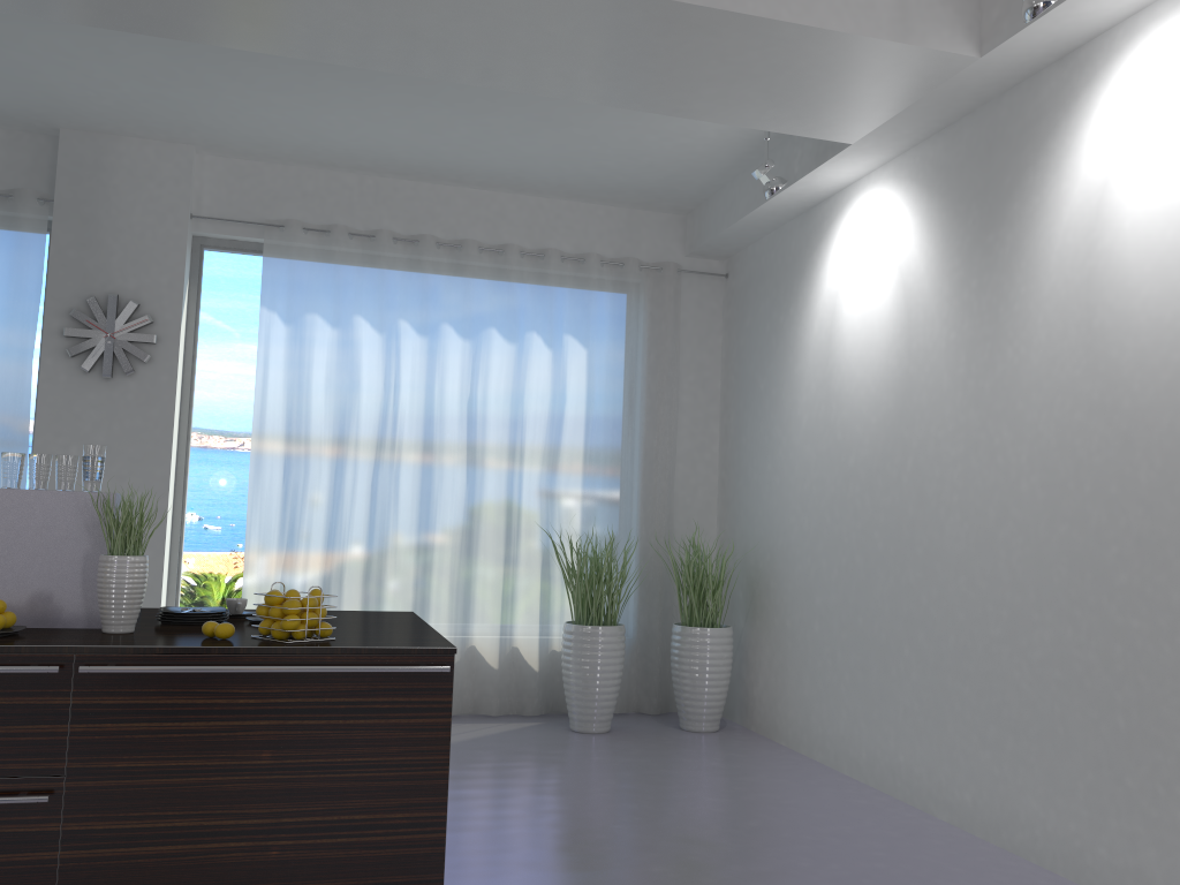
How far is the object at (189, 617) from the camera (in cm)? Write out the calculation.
Opposite edges: (158, 619), (228, 615)
True size ≈ 25.1 cm
Size in the image = √((228 - 158)² + (619 - 615)²) = 70 px
Focal length ≈ 1020 px
Depth = focal length · true size / size in the image = 1020 · 25.1 / 70 = 365.7 cm
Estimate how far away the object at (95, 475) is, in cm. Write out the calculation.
Opposite edges: (93, 456), (93, 491)
True size ≈ 11.8 cm
Size in the image = 491 - 456 = 35 px
Depth = focal length · true size / size in the image = 1020 · 11.8 / 35 = 343.9 cm
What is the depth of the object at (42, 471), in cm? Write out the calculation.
Opposite edges: (41, 453), (41, 490)
True size ≈ 12.2 cm
Size in the image = 490 - 453 = 37 px
Depth = focal length · true size / size in the image = 1020 · 12.2 / 37 = 336.3 cm
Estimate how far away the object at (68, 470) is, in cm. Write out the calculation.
Opposite edges: (68, 454), (66, 490)
True size ≈ 12.0 cm
Size in the image = √((68 - 66)² + (490 - 454)²) = 36 px
Depth = focal length · true size / size in the image = 1020 · 12.0 / 36 = 340.0 cm
